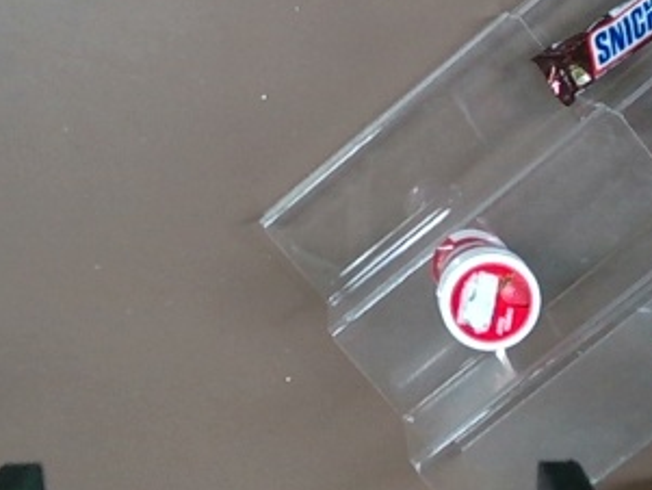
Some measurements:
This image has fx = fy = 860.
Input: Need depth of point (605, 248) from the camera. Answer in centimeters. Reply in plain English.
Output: The depth is 60.1 cm.
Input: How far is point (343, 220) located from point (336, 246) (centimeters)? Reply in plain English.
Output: It comes to 1.9 cm.
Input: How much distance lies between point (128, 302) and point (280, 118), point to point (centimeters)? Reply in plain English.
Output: My estimate is 17.5 cm.
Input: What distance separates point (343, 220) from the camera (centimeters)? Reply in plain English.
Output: 61.3 cm or so.
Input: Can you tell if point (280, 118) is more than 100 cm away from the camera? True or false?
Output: false
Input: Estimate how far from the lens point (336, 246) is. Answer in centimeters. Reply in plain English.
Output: Roughly 61.5 cm from the viewpoint.
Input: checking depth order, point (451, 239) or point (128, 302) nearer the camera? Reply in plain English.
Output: Should be point (451, 239).
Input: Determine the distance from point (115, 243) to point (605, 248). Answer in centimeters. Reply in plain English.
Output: About 35.0 cm.
